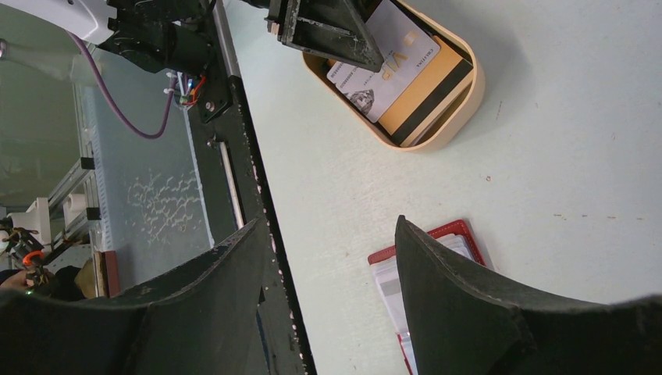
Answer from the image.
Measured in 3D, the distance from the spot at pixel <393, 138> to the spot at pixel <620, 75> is 167mm.
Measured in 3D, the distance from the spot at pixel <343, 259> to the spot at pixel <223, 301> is 284mm.
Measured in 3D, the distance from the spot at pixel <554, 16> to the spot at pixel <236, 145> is 386mm.
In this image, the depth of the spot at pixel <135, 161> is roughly 652mm.
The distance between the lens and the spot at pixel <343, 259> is 366mm.
